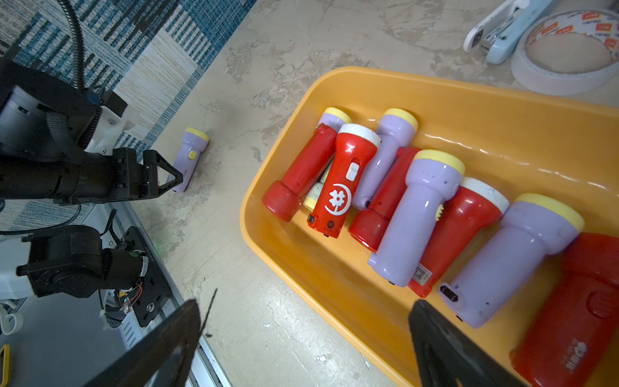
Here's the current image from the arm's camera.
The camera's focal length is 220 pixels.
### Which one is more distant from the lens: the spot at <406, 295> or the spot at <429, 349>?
The spot at <406, 295>.

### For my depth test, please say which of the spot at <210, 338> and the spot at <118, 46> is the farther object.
The spot at <118, 46>.

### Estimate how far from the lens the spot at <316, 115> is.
Around 12.5 inches.

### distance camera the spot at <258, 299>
Around 12.2 inches.

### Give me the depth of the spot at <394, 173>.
Around 10.0 inches.

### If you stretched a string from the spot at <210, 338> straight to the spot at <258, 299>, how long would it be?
Around 3.7 inches.

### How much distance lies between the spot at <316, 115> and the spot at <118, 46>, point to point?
Around 20.4 inches.

